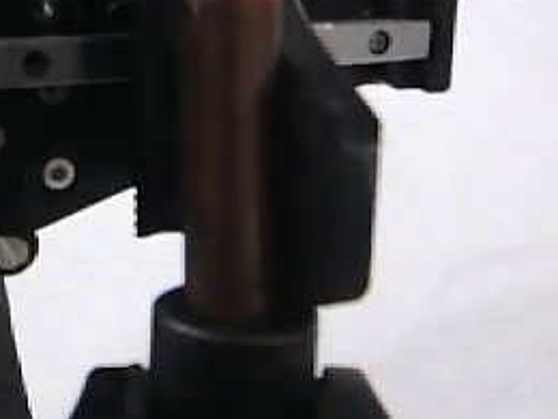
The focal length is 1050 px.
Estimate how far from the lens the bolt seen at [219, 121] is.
The bolt seen at [219, 121] sits about 0.101 m away.
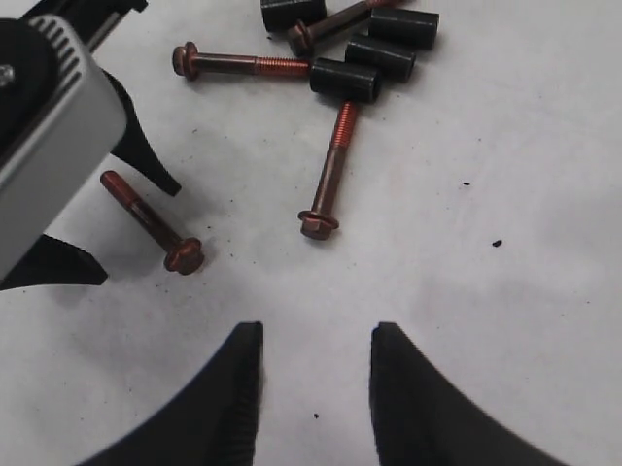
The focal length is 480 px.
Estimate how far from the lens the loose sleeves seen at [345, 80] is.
The loose sleeves seen at [345, 80] sits about 0.237 m away.
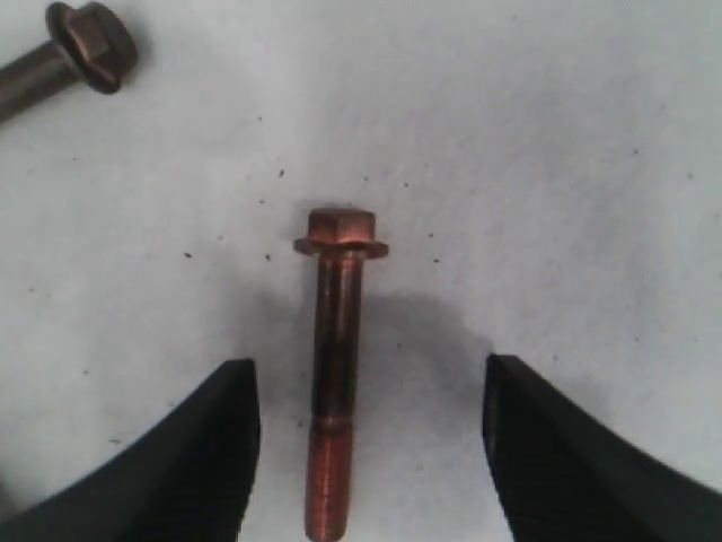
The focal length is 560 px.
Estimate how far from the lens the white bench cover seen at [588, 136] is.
The white bench cover seen at [588, 136] sits about 0.133 m away.
